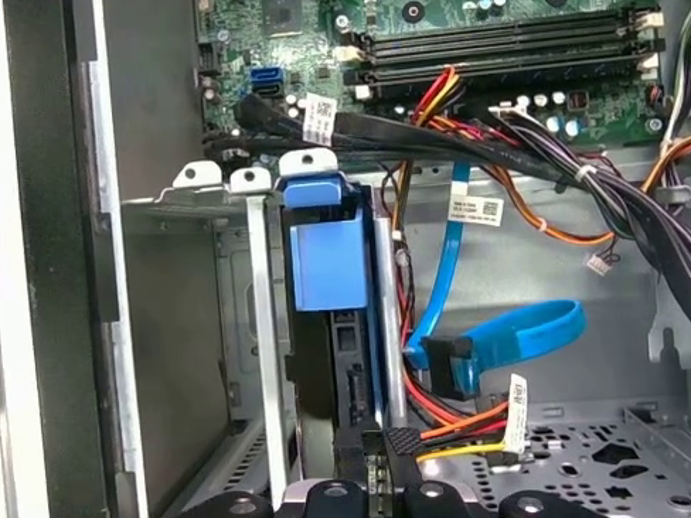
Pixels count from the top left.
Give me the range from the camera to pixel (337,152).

24 cm

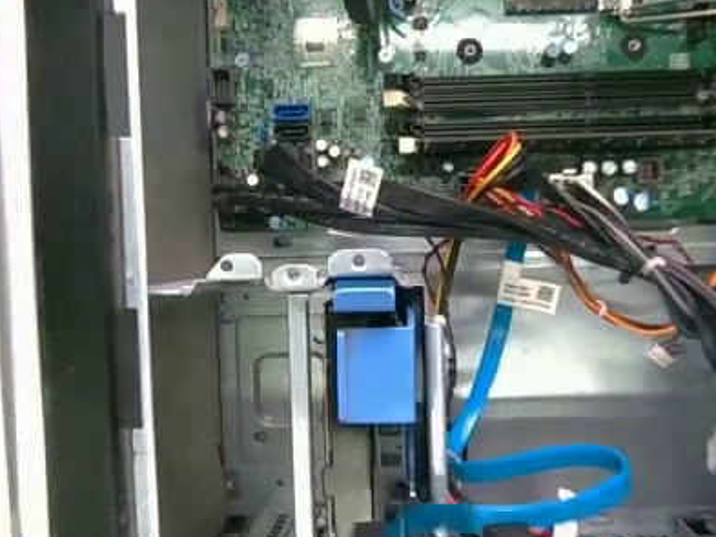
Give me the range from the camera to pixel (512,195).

28 cm

